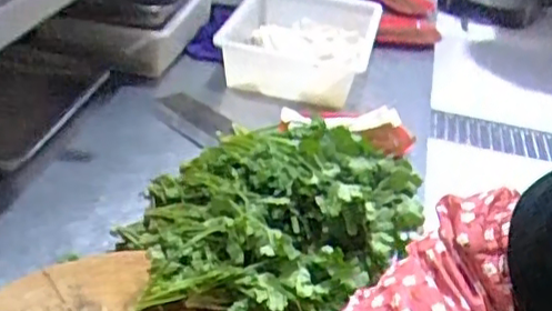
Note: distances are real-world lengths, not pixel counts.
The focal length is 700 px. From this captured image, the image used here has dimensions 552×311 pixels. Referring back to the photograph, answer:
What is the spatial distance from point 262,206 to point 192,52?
667mm

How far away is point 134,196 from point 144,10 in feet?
1.080

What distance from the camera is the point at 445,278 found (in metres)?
0.417

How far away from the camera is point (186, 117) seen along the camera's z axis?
114.7cm

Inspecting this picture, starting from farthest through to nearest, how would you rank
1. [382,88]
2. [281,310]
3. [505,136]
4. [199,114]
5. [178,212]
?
1. [505,136]
2. [382,88]
3. [199,114]
4. [178,212]
5. [281,310]

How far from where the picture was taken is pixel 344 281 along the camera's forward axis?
27.72 inches

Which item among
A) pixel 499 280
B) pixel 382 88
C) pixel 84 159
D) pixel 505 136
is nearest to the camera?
pixel 499 280

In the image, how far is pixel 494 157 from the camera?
8.329ft

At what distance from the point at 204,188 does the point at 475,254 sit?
0.404 metres

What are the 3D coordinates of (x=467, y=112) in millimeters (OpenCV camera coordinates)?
(756, -169, 2739)

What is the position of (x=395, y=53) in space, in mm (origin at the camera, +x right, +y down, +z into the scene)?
(237, -201, 1372)

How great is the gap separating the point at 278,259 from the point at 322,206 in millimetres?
77

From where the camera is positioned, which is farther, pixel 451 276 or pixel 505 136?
pixel 505 136

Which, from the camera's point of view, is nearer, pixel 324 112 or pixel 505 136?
pixel 324 112

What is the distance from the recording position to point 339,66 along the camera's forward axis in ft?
4.147

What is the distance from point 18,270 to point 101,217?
0.413ft

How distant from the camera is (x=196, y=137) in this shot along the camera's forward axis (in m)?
1.115

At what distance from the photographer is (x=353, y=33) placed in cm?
133.6

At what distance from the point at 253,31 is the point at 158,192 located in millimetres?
521

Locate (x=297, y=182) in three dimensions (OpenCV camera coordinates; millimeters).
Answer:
(23, 29, 749)

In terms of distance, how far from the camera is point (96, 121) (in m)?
1.075

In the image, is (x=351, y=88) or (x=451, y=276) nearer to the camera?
(x=451, y=276)

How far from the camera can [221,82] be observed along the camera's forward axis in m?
1.244
